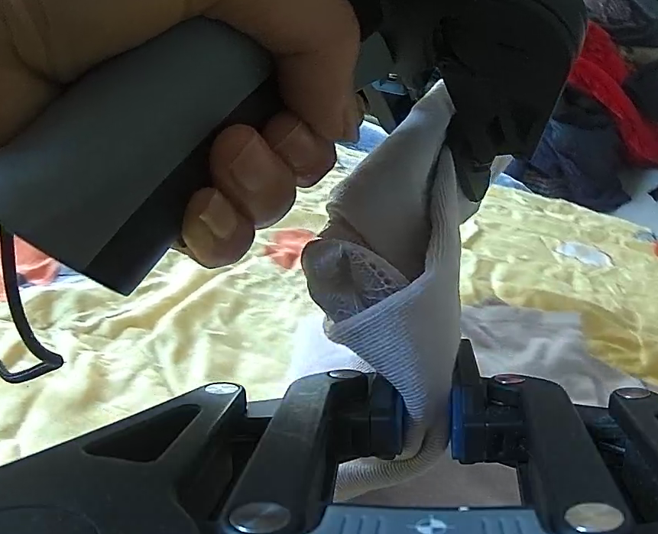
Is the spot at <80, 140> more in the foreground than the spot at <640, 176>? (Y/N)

Y.

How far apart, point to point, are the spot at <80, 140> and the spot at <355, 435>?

Roughly 69 millimetres.

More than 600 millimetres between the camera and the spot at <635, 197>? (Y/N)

Y.

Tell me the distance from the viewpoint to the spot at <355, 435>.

Roughly 95 millimetres.

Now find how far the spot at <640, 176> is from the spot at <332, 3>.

Roughly 1635 millimetres.

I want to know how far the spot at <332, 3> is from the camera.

Roughly 105 millimetres.

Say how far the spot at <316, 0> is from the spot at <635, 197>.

Roughly 1620 millimetres.

